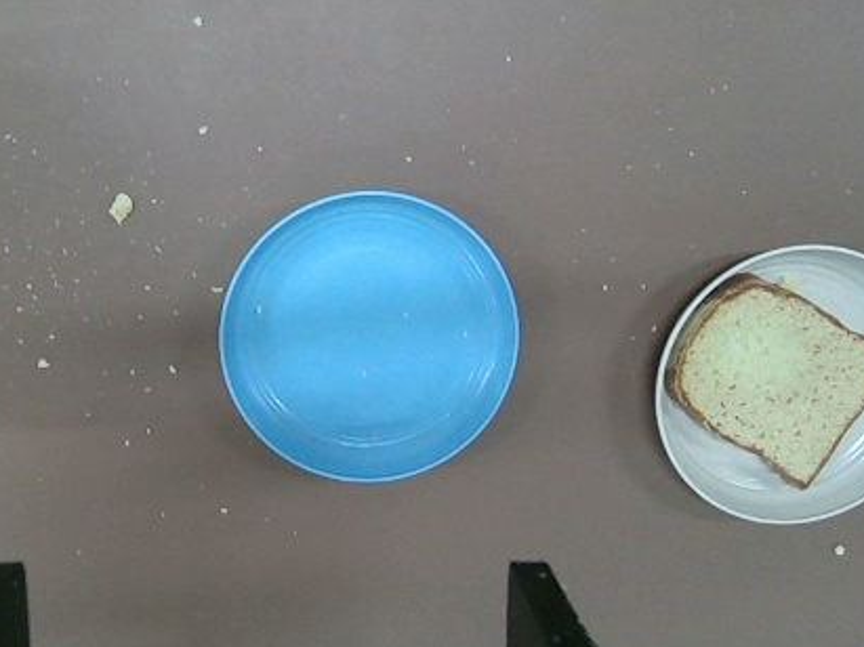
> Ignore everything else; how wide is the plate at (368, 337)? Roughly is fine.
20 centimeters
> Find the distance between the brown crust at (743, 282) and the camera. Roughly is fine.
55 centimeters
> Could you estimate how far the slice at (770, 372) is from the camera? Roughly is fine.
55 centimeters
